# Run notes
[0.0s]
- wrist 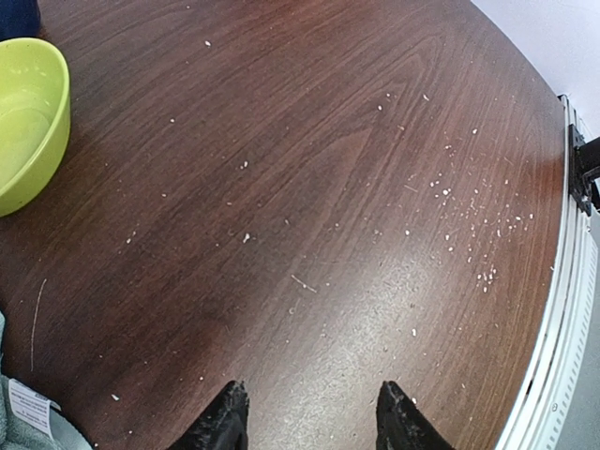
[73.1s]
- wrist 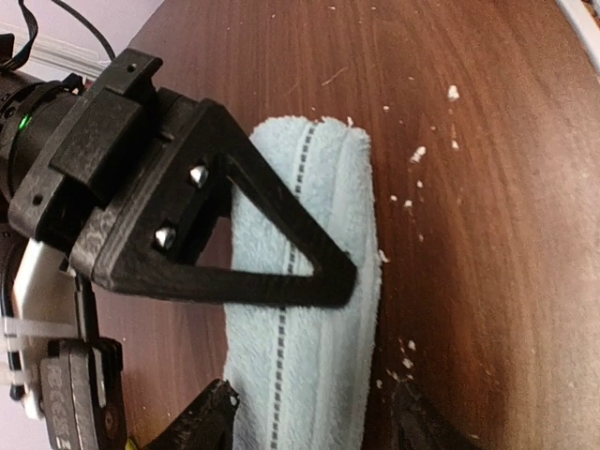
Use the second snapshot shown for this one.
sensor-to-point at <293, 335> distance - 3.9 inches
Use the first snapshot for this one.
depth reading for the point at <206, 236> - 6.9 inches
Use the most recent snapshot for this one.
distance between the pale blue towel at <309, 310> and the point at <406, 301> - 1.8 inches
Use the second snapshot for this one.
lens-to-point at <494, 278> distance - 4.1 inches
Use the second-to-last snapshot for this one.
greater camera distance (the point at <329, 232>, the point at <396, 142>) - The point at <396, 142>
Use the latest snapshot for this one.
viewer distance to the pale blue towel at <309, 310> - 4.0 inches
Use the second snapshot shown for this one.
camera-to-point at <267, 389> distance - 3.8 inches
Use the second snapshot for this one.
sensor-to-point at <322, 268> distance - 4.1 inches
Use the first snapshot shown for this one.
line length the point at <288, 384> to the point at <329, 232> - 3.9 inches
